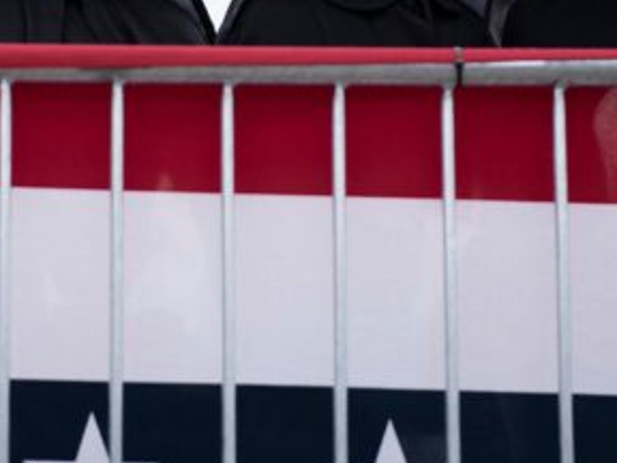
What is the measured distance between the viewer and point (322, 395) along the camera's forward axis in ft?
10.2

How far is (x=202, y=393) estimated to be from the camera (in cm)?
308

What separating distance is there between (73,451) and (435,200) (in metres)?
0.79

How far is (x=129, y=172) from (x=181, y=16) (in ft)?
6.24

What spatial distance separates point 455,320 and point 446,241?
14cm

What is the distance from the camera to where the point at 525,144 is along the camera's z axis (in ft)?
10.3

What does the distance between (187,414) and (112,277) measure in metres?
0.28

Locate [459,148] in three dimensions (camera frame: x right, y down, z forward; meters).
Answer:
(0.27, -0.15, 3.15)

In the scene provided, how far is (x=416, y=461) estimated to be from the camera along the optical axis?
3.10 m

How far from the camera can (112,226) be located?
3.07m

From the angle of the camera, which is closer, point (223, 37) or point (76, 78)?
point (76, 78)

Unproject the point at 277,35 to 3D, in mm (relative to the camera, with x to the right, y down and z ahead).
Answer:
(-82, -516, 4550)

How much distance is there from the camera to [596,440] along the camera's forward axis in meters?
3.12

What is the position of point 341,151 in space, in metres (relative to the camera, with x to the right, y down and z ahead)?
(0.06, -0.14, 3.10)

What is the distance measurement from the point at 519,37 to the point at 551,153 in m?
1.62

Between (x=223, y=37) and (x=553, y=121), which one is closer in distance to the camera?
(x=553, y=121)

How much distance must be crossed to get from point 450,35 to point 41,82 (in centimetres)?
186

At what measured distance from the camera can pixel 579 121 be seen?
3169 mm

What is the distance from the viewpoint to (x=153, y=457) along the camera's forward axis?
10.0 ft

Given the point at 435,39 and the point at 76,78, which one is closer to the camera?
the point at 76,78

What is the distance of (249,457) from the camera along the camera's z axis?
3076 mm
